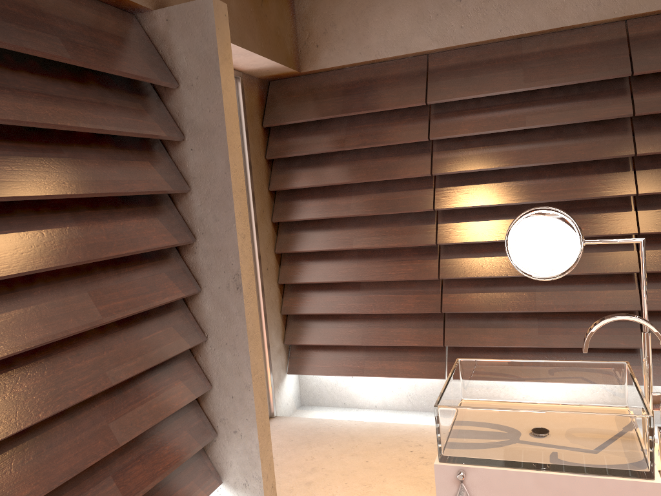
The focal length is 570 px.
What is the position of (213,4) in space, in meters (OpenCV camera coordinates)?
(-0.41, -0.86, 2.01)

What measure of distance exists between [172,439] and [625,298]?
7.34 feet

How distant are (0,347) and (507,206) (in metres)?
2.46

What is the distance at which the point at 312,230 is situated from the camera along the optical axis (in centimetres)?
343

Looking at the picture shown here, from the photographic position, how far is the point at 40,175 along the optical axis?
5.02ft

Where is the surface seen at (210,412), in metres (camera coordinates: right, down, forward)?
(-0.47, 0.64, 2.22)

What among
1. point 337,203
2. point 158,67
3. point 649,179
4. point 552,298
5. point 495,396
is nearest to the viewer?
point 495,396

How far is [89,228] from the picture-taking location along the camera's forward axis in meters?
1.71

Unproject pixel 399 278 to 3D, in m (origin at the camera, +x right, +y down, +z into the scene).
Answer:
(0.39, 0.17, 3.22)

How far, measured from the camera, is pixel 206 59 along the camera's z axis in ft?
6.72

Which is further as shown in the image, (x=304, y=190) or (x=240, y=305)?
(x=304, y=190)

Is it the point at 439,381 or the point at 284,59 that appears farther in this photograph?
the point at 439,381

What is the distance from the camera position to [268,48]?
2973 millimetres

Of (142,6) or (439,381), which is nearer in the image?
(142,6)

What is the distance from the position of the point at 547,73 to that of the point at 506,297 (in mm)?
1163

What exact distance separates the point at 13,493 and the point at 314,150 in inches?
91.9

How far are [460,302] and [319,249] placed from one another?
33.8 inches

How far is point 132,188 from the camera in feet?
6.01

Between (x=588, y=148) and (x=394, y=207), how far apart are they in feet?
3.35

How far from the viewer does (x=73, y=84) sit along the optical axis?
172 cm

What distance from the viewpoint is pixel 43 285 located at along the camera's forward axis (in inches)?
62.2

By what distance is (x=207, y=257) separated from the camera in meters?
2.14

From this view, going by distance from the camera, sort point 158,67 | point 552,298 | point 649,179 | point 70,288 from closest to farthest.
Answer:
1. point 70,288
2. point 158,67
3. point 649,179
4. point 552,298
